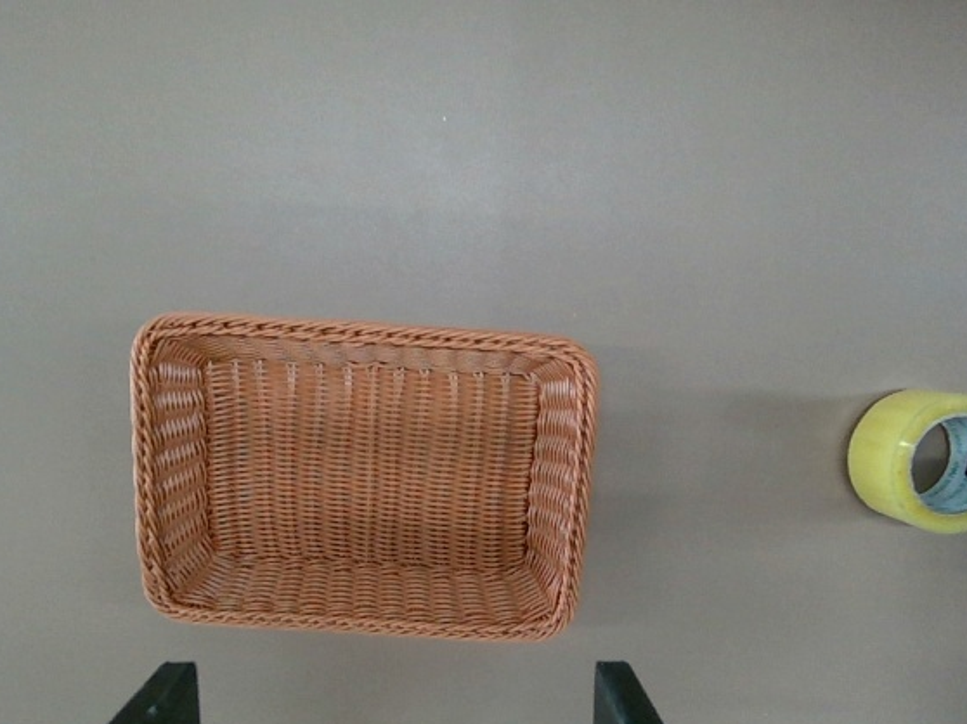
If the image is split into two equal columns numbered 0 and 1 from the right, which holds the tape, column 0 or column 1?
Column 0.
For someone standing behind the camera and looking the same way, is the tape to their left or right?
Right.
